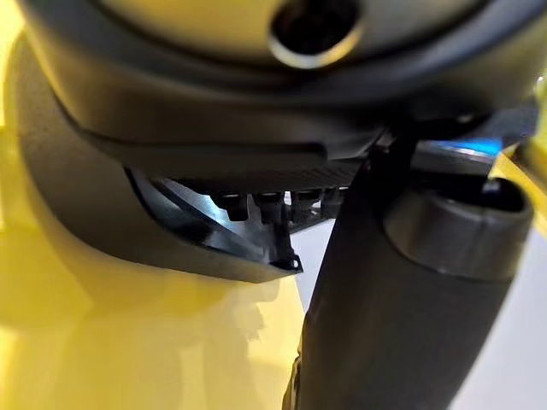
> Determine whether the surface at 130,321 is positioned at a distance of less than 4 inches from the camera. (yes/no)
yes
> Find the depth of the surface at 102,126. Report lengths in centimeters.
approximately 5.1 centimeters
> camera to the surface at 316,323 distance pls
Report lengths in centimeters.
approximately 7.2 centimeters
